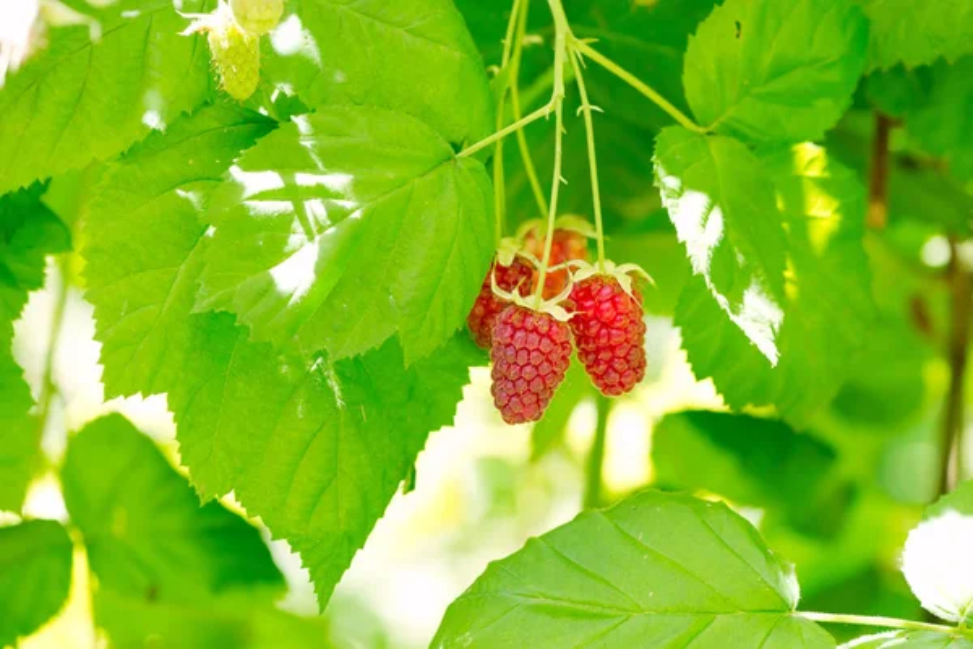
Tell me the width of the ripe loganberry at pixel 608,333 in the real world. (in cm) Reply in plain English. The estimated width of the ripe loganberry at pixel 608,333 is 1.8 cm.
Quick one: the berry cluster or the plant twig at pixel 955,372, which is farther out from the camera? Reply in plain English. As for the plant twig at pixel 955,372 and the berry cluster, the farther away is the plant twig.
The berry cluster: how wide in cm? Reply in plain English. The span of the berry cluster from edge to edge is 4.5 cm.
